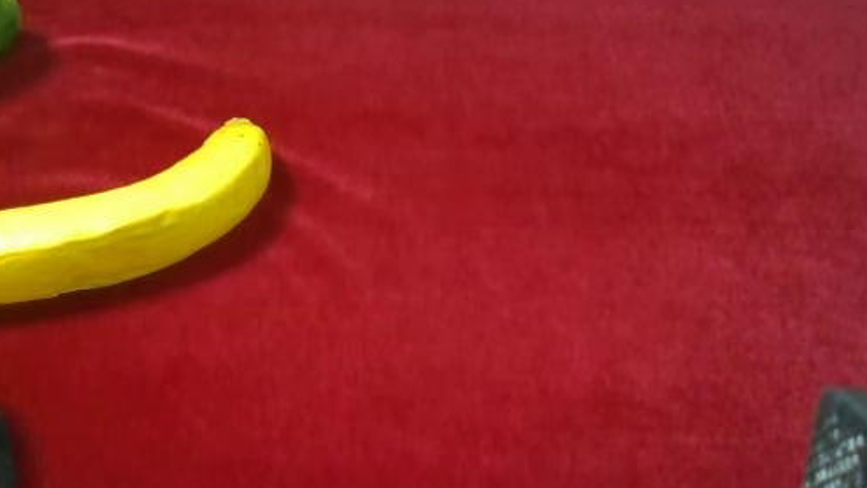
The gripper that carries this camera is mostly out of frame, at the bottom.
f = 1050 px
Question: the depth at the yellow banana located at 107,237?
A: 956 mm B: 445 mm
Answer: B: 445 mm

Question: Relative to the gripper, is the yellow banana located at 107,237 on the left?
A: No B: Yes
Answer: B: Yes

